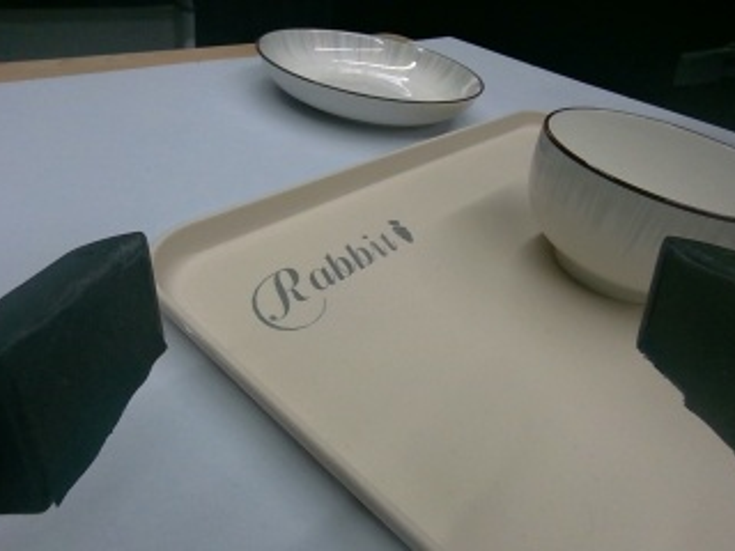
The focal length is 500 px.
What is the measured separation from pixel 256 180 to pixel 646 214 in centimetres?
19.1

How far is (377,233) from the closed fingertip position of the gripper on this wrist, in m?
0.143

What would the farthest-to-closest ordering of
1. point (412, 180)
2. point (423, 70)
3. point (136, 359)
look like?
point (423, 70), point (412, 180), point (136, 359)

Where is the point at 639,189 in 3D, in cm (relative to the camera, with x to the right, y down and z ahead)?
(10.4, -3.3, 19.0)

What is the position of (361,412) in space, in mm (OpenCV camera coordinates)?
(-2, 44, 162)

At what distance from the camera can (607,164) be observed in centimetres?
26.8

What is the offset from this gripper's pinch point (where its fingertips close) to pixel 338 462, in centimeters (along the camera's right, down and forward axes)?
(-1.2, 5.6, 2.9)

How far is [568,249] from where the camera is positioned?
0.224m

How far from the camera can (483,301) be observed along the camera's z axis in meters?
0.221

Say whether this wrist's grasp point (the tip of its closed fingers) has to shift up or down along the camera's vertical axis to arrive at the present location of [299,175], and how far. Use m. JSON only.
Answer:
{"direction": "up", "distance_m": 0.053}

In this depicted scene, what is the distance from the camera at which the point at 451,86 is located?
1.385 ft

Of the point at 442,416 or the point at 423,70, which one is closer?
the point at 442,416

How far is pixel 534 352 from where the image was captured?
7.88 inches

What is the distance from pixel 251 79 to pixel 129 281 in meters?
0.377

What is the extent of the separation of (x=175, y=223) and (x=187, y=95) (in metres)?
0.173

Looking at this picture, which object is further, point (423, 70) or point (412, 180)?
point (423, 70)

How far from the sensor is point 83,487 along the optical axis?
128 mm

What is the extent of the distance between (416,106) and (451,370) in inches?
8.31

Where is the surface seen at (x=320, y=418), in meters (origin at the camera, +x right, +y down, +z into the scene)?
(-0.015, 0.045, 0.158)

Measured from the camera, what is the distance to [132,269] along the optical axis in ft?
0.251

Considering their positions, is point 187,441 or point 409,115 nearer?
point 187,441

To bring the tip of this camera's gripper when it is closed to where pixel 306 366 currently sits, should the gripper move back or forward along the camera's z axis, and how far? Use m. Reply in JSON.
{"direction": "forward", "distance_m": 0.066}

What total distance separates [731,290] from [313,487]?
0.113 metres

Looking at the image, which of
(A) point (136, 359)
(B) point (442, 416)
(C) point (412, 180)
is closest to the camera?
(A) point (136, 359)

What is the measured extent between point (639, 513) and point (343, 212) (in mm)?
179

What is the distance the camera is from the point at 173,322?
0.179m

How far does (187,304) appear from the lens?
7.38 inches
